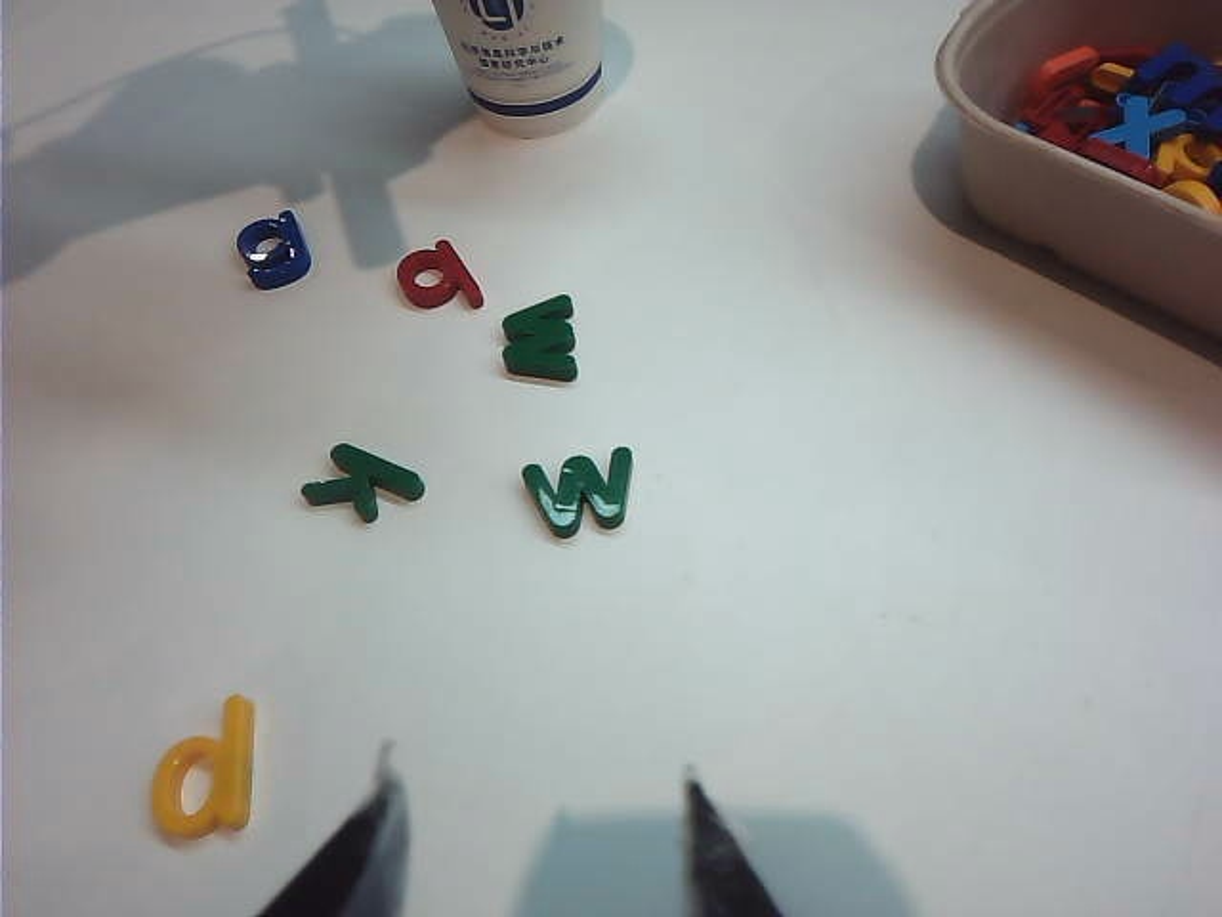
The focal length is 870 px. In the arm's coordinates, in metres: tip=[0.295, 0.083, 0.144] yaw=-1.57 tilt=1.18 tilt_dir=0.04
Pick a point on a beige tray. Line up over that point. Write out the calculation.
Beige tray: pixel (1142, 239)
Spot straight below the gripper: below the picture
Gap right in the picture ~ 0.144 m
Gap up in the picture ~ 0.167 m
Picture right, in the arm's axes = (cos(yaw), sin(yaw)) = (cos(-1.57), sin(-1.57)) = (0.001, -1.000)
Picture up, in the arm's axes = (-sin(yaw), cos(yaw)) = (1.000, 0.001)
Move = gap right * picture right + gap up * picture up = 0.144 * (0.001, -1.000) + 0.167 * (1.000, 0.001) = (0.167, -0.144) m
New position = tip + move = (0.295, 0.083) + (0.167, -0.144) = (0.462, -0.061) m
Length of the move = sqrt(0.167**2 + (-0.144)**2) = 0.221 m
Lined up already (within 0.02 m)? 0.221 >= 0.02, so no
